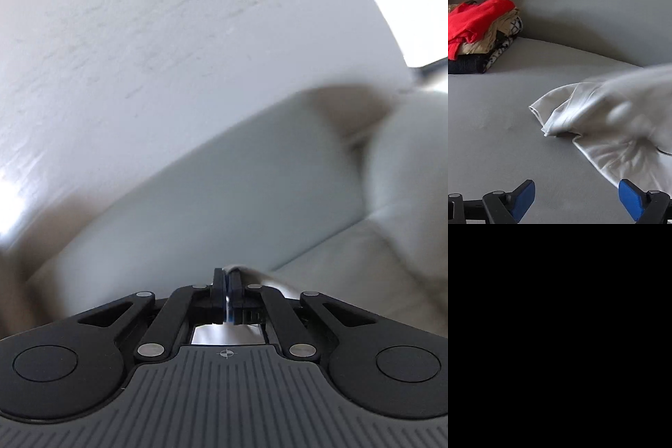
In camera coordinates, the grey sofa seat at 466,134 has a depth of 266 millimeters.
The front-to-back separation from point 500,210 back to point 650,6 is 390 millimeters.
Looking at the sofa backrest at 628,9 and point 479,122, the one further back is the sofa backrest at 628,9.
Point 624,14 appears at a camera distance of 498 millimeters.
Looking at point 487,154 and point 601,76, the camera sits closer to point 487,154.
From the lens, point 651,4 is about 465 millimeters away.
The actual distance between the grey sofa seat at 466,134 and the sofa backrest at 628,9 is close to 508 millimeters.
